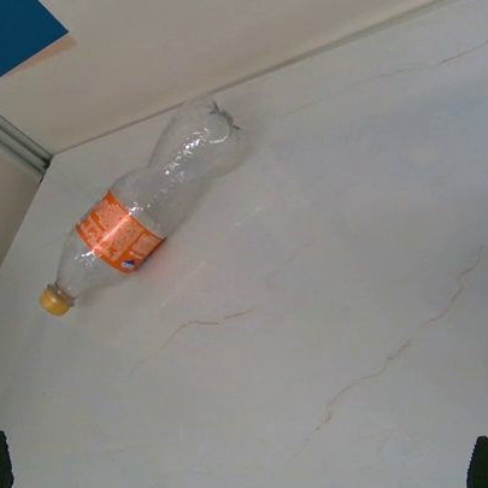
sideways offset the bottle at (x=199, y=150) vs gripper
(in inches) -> 1.4 inches left, more or less.
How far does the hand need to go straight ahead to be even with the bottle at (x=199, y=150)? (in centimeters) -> Roughly 37.6 centimeters.
